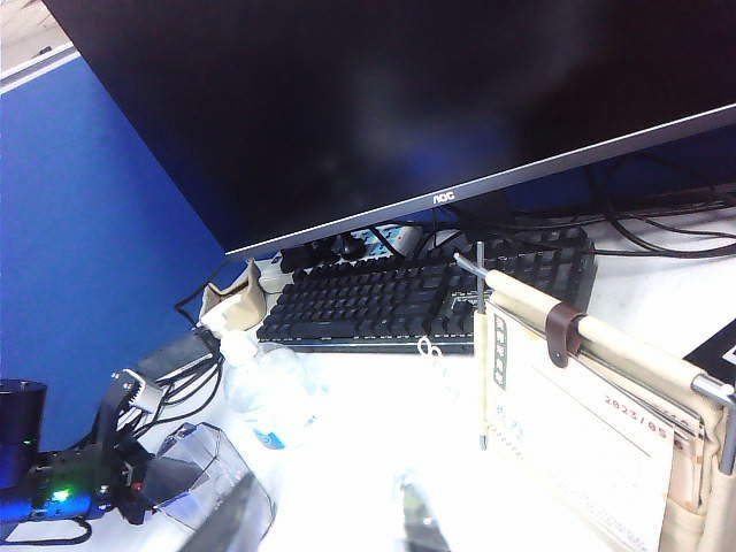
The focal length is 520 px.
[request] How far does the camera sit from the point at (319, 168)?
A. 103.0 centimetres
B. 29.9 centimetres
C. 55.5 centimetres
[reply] C.
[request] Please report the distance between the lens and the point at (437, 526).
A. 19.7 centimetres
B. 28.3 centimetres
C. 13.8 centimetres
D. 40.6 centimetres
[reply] D.
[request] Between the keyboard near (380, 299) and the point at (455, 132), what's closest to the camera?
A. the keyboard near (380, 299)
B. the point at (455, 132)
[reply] B.
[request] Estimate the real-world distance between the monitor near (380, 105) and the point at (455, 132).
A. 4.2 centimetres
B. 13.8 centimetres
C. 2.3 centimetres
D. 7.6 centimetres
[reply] D.
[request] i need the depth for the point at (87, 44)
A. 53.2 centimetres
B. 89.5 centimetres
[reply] A.
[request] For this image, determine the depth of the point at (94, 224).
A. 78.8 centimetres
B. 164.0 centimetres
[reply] A.
